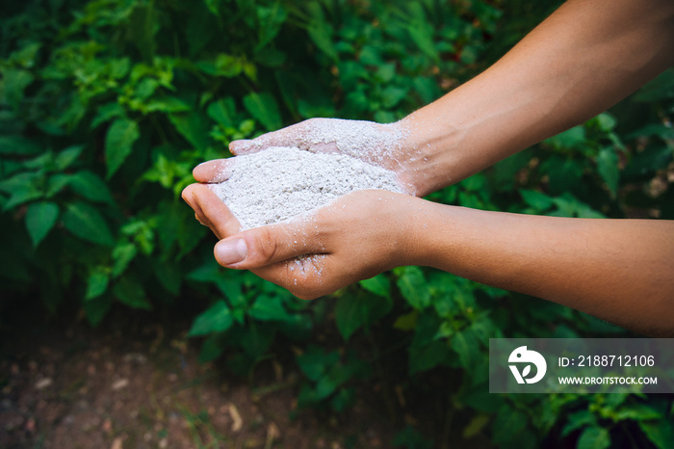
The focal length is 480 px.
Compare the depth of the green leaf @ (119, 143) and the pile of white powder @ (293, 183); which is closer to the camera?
pile of white powder
